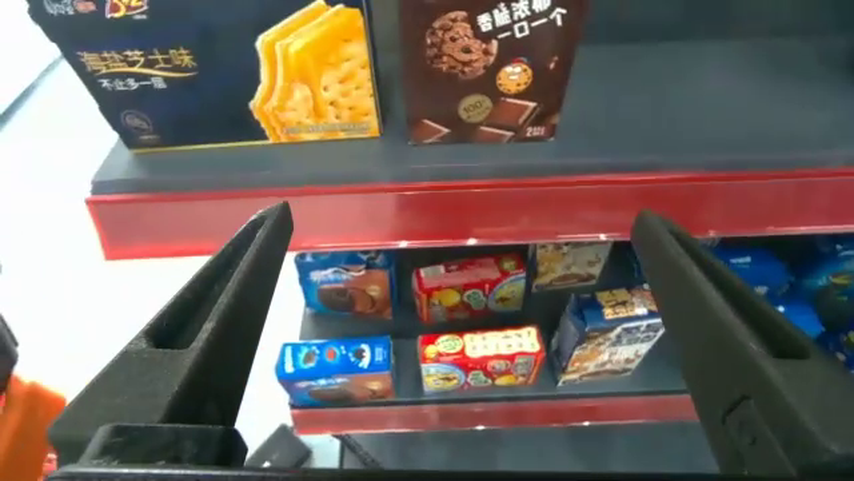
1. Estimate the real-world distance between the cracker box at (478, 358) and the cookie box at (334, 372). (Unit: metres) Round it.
0.17
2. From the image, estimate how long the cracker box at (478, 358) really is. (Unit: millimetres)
146
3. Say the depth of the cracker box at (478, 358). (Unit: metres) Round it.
0.51
